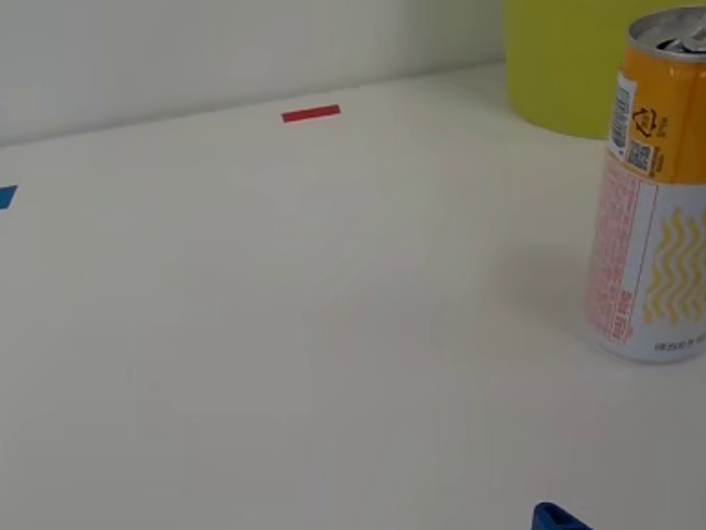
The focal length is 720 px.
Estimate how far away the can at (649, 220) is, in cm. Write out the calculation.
Real span ≈ 13.6 cm
Opposite edges: (649, 15), (649, 360)
Apparent span = 360 − 15 = 345 px
Distance = focal length × real span / apparent span = 720 × 13.6 / 345 = 28.4 cm
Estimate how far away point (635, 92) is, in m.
0.250
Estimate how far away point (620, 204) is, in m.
0.275
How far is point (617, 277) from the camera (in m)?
0.291
